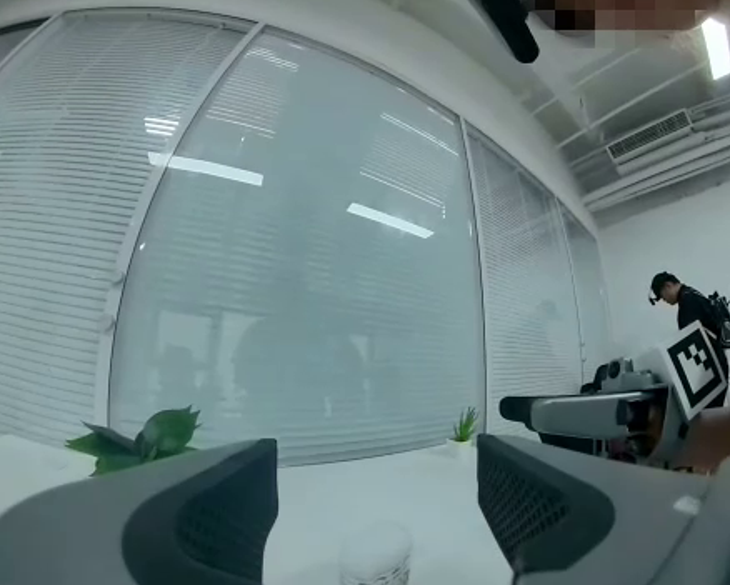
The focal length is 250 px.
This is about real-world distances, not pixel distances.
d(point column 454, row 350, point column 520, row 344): 41.5 centimeters
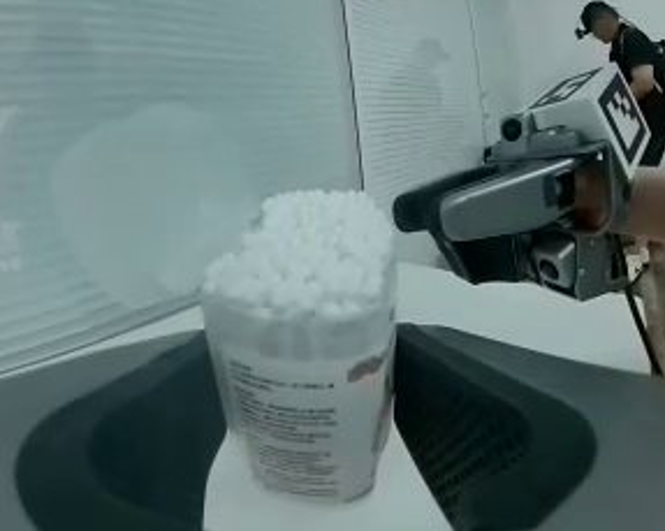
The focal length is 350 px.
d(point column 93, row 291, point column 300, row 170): 44.6 centimeters
